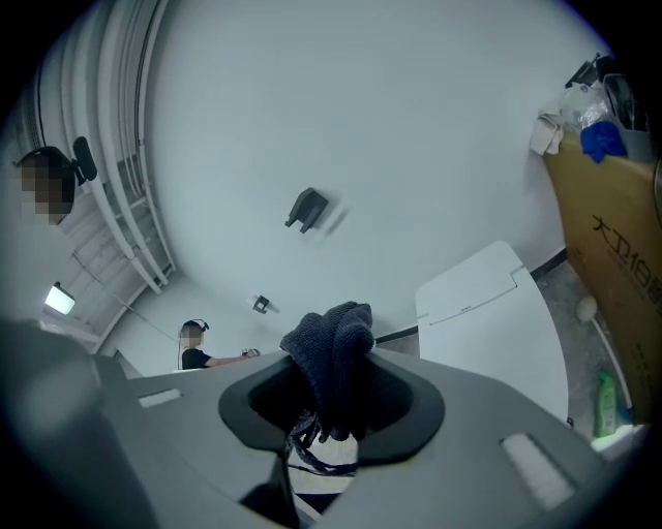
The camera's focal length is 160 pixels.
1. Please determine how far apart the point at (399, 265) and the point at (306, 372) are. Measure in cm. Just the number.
74.4
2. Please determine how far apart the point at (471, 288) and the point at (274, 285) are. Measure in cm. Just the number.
121.8
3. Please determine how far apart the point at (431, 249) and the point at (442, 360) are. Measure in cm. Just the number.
45.0
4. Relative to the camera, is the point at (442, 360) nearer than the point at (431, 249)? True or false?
true
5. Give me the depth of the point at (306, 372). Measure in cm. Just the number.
7.8
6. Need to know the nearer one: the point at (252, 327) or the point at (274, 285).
point at (274, 285)
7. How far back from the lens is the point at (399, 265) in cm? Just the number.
73.0
